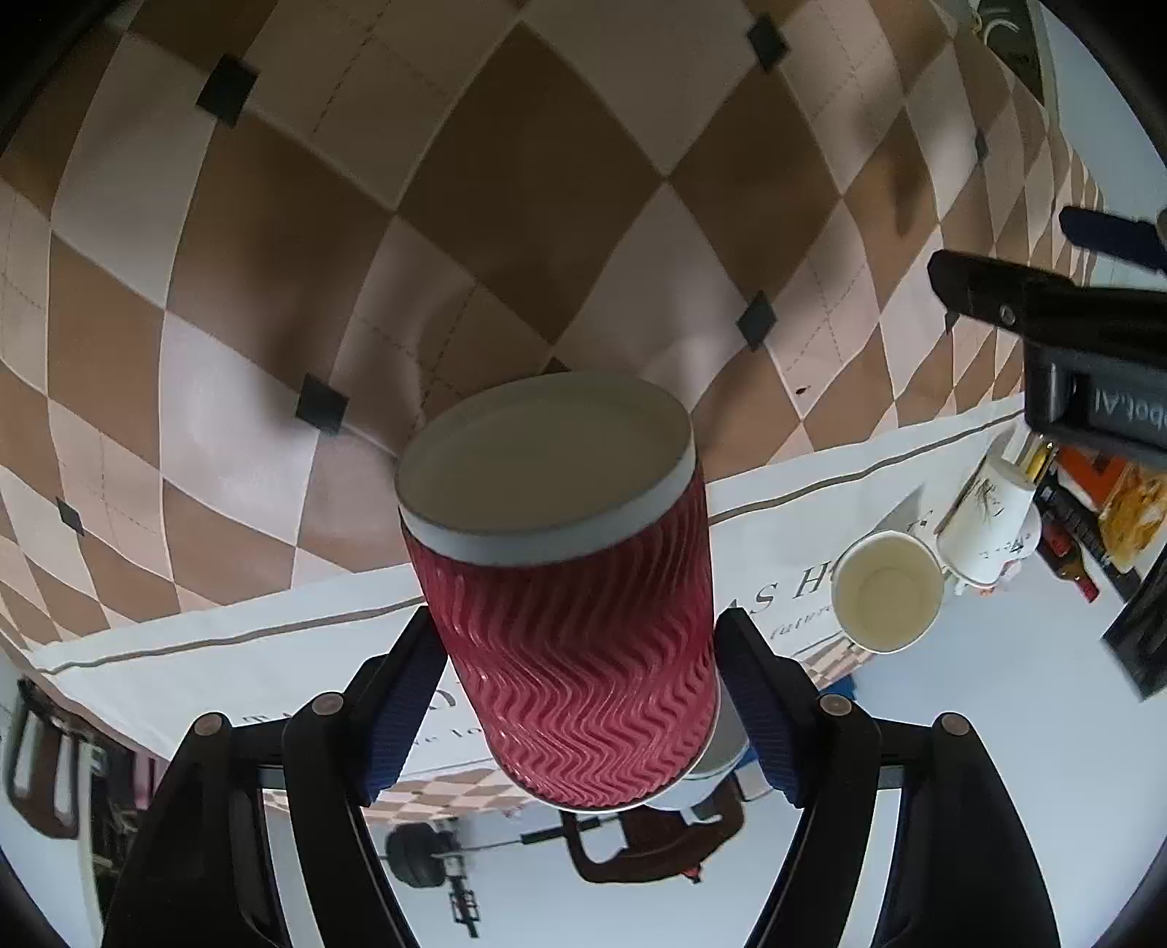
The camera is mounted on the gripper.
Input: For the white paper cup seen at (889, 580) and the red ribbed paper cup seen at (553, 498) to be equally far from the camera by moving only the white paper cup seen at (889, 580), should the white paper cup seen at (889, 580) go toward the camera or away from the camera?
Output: toward the camera
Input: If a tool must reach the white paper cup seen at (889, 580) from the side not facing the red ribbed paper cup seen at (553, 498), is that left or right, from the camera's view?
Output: right
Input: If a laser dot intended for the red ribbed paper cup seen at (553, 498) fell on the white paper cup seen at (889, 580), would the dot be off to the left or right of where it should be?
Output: right
